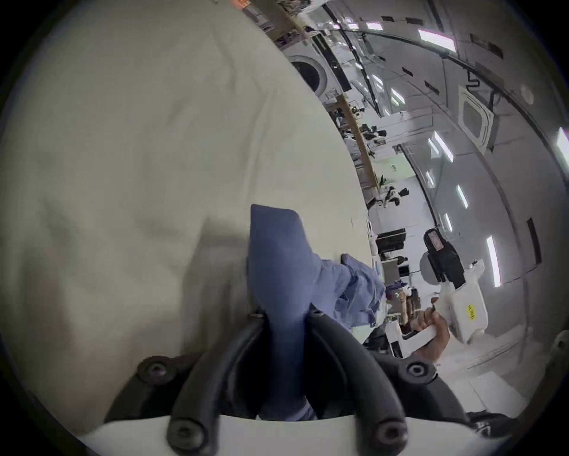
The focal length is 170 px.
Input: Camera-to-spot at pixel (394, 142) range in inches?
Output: ~211 in.
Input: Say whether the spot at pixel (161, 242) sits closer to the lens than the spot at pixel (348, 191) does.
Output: Yes.
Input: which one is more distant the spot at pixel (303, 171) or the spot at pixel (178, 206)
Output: The spot at pixel (303, 171).
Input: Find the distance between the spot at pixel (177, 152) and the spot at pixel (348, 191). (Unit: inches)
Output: ~25 in.
